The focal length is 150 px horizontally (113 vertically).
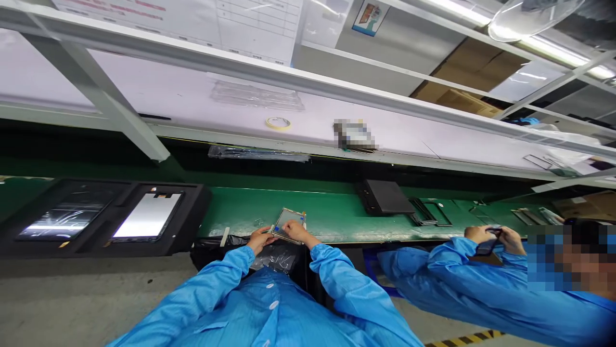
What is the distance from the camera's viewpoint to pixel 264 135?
48.8 centimetres

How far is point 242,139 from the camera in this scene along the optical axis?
0.474 meters

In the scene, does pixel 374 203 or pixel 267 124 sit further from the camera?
pixel 374 203

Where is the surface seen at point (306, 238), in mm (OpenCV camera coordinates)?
(18, 297, 496)

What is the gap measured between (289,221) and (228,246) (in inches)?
12.38

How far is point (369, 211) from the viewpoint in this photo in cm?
90.2

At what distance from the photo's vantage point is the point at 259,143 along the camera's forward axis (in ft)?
1.576

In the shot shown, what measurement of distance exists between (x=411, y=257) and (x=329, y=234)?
68.3 centimetres

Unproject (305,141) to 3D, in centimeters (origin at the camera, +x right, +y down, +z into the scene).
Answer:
(1.5, -13.1, 51.0)

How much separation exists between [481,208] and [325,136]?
5.687 ft

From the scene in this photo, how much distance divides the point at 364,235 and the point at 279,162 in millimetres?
752

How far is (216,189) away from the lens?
90.5 cm

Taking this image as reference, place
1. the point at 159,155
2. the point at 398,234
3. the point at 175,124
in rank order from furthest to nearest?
the point at 398,234
the point at 159,155
the point at 175,124

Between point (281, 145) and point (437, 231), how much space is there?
3.942 ft

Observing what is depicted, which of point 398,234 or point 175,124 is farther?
point 398,234

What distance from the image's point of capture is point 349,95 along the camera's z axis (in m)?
0.261

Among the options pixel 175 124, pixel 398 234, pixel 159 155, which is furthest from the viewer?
pixel 398 234

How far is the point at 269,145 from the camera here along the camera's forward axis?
18.94 inches

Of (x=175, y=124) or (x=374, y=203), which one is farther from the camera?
(x=374, y=203)

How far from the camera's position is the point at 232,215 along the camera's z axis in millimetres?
732

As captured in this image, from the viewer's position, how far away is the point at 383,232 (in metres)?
0.835

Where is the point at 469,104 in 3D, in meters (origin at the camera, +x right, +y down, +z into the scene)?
(1.666, -0.864, 1.472)

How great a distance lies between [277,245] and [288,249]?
0.258 ft
